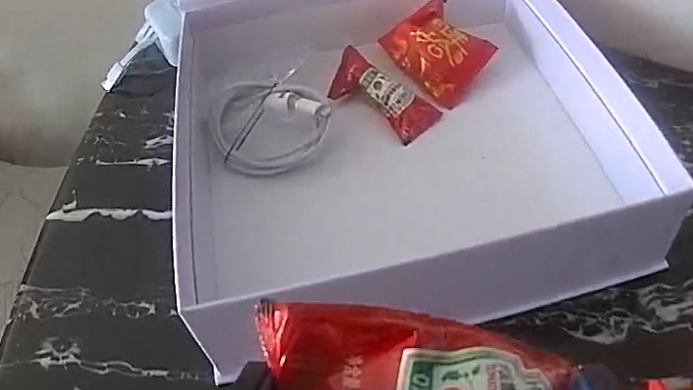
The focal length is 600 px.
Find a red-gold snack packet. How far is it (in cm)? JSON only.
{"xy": [439, 56], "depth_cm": 35.4}
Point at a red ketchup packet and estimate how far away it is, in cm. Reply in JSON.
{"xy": [358, 373], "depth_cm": 10.7}
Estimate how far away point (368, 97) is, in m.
0.352
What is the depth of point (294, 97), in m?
0.325
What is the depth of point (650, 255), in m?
0.272
